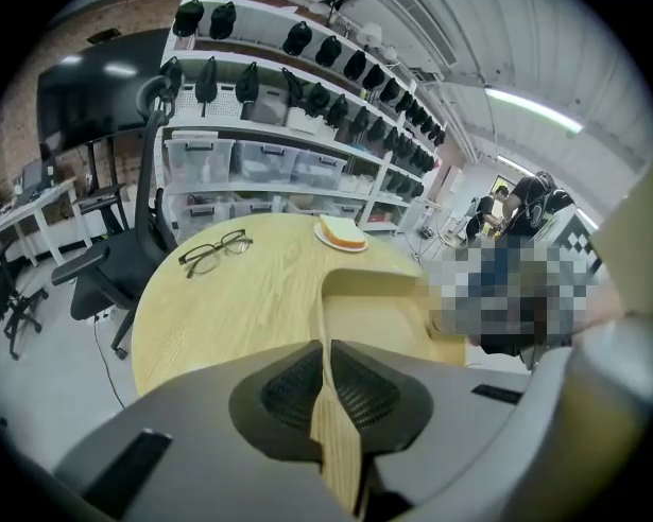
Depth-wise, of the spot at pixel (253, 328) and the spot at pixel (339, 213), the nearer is the spot at pixel (253, 328).
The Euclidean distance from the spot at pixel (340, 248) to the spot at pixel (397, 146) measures 178.7 centimeters.
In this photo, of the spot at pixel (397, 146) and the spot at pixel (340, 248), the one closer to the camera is the spot at pixel (340, 248).
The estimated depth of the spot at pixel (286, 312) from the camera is 22.2 centimeters.
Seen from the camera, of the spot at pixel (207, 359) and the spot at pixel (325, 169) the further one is the spot at pixel (325, 169).
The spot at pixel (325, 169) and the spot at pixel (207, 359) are 146.8 centimeters apart.
